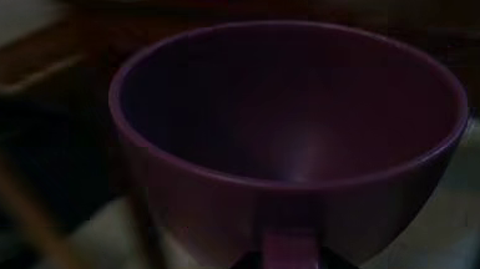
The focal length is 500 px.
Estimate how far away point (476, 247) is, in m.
1.092
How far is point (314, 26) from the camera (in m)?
0.155
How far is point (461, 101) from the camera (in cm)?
11.7
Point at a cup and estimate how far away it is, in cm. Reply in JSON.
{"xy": [288, 138], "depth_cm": 17.7}
